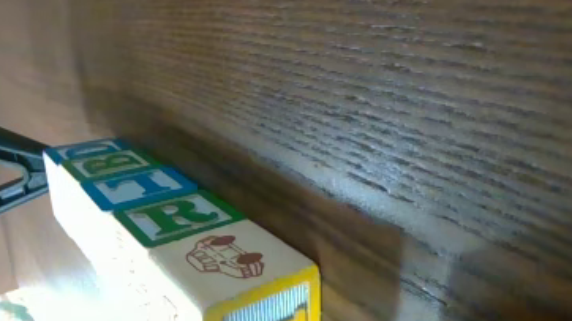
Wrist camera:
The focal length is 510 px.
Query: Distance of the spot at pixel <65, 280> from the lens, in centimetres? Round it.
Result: 44
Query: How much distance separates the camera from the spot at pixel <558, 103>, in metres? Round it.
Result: 0.07
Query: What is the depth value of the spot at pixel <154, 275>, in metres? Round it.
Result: 0.12
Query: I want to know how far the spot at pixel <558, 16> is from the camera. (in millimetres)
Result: 64
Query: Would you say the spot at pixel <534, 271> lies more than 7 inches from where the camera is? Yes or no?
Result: No
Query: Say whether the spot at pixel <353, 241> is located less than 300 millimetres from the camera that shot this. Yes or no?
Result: Yes
